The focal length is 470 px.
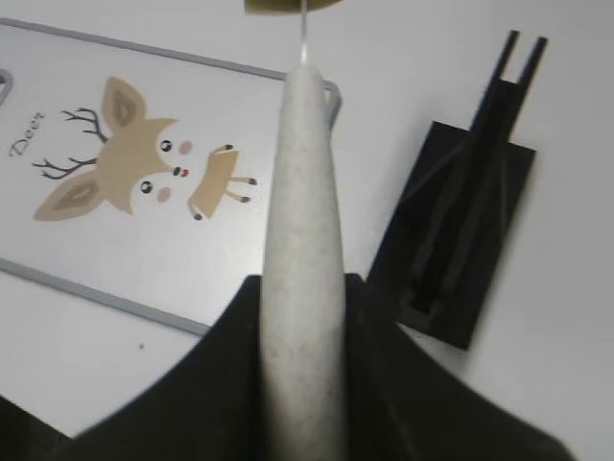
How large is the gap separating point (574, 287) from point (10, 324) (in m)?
0.415

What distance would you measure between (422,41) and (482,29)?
0.050m

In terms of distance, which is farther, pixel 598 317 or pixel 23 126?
pixel 23 126

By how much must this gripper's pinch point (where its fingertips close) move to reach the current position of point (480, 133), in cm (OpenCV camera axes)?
(8.4, -6.4, 10.7)

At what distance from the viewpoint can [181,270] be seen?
1.181 feet

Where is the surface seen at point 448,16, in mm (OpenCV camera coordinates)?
(120, -168, 406)

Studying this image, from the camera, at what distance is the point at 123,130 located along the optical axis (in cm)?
41.6

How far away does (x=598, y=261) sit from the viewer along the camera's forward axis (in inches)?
12.72

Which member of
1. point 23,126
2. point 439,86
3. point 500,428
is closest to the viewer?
point 500,428

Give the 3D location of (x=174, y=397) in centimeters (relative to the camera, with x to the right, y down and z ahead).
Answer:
(-2.0, 2.7, 6.9)

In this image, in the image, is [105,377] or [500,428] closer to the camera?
[500,428]

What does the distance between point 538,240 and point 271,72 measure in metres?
0.253

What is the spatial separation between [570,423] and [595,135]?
0.203 meters

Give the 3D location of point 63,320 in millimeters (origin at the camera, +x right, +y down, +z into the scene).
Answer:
(-187, 82, 363)

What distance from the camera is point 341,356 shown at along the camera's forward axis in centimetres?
9.2

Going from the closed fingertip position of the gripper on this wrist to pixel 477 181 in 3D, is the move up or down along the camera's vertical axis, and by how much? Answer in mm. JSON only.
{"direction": "up", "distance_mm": 40}

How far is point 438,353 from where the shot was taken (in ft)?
1.044

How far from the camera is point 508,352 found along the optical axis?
1.024 feet

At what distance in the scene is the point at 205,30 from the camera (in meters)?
0.441

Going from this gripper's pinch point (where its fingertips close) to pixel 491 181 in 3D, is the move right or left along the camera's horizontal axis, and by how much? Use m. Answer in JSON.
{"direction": "right", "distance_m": 0.089}

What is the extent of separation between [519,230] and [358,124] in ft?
0.482

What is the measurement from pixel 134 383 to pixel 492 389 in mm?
245

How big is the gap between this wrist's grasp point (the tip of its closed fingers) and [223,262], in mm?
245

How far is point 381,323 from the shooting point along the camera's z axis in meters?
0.092

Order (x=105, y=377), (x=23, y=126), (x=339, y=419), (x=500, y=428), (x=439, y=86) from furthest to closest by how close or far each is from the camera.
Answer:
(x=23, y=126) > (x=439, y=86) > (x=105, y=377) > (x=339, y=419) > (x=500, y=428)

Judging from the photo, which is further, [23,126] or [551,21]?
[23,126]

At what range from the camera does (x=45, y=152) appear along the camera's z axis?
1.379ft
